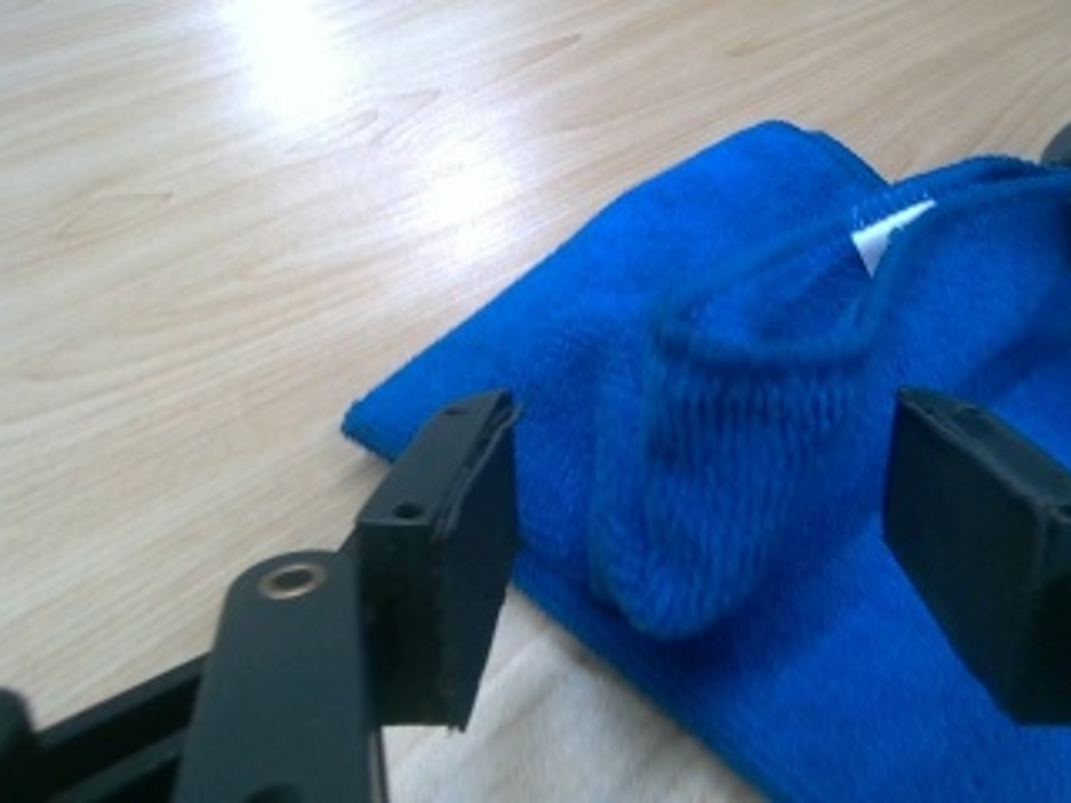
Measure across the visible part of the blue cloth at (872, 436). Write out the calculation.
Actual size ≈ 12.0 cm
Edges: (646, 690), (1064, 224)
Apparent size = √((1064 - 646)² + (690 - 224)²) = 626 px
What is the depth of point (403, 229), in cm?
21.4
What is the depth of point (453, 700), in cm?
7.1
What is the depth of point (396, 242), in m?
0.210
